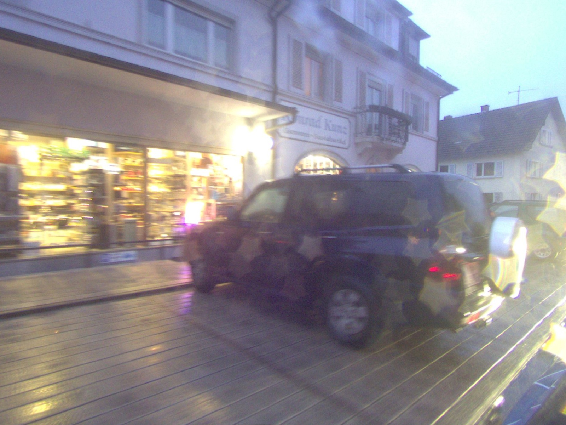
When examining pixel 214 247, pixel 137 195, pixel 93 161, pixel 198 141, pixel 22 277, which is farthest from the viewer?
pixel 137 195

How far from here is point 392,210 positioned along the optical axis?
156 inches

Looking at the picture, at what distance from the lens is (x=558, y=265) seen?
953cm

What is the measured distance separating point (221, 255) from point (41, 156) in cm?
396

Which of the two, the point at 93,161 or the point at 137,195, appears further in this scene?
the point at 137,195

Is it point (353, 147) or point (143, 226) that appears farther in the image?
point (353, 147)

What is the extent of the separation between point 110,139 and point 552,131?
35.3m

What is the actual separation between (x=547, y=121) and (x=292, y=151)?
27338mm

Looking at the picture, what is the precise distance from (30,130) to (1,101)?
0.60m

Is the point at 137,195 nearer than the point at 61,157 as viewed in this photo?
No

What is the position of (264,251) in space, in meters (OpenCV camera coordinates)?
(-0.25, 0.49, 4.65)

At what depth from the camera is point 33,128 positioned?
603 centimetres

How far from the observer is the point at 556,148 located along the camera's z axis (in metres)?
30.9

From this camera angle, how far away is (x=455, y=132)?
114 ft

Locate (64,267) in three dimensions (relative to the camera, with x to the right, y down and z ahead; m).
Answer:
(-4.06, 0.99, 6.34)

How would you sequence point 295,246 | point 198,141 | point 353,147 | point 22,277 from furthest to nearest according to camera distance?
point 353,147, point 198,141, point 22,277, point 295,246

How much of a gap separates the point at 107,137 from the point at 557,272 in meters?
10.3

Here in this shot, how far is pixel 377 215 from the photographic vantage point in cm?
396

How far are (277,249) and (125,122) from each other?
4.79 m

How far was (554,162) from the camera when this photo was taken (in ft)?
102

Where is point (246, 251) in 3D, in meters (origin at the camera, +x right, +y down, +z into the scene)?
(-0.53, 0.54, 4.95)

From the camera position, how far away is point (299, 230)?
4.22 m

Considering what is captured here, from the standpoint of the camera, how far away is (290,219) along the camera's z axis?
4.38m
